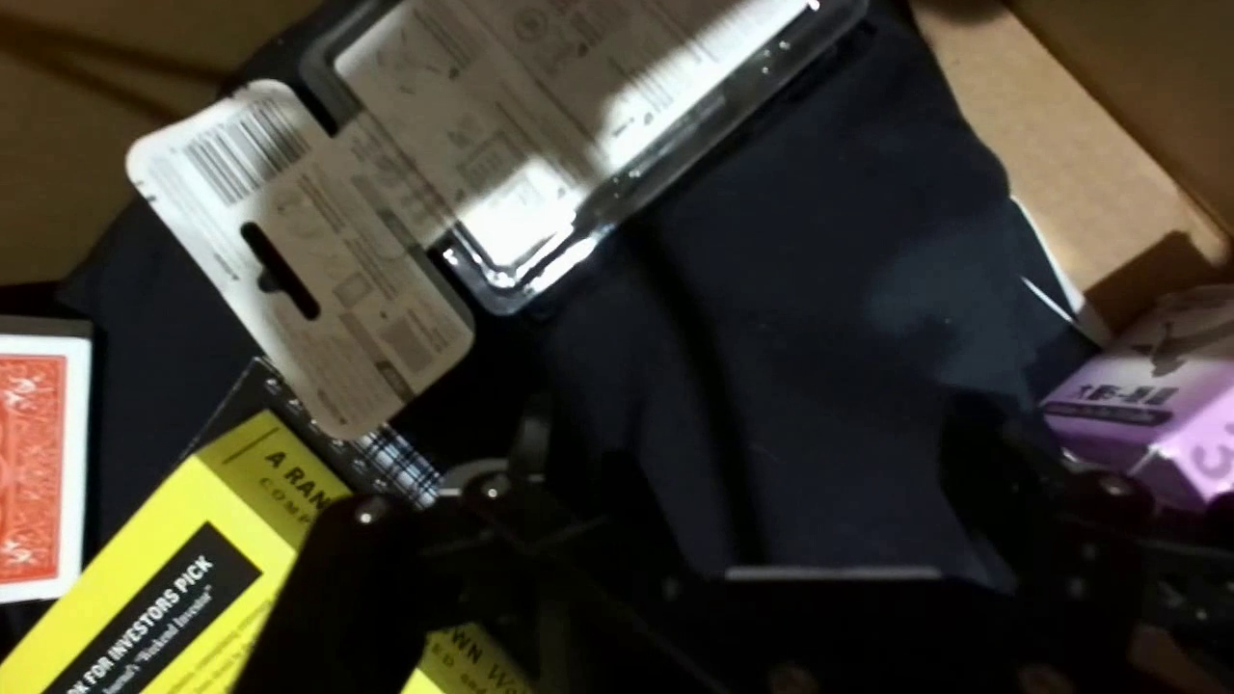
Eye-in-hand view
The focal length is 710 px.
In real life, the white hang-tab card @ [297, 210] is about 9 centimeters long.
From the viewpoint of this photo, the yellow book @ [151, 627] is 19 centimeters away.
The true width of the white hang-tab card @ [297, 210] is 6 centimeters.
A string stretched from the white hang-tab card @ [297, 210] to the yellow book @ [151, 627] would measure 12 centimeters.
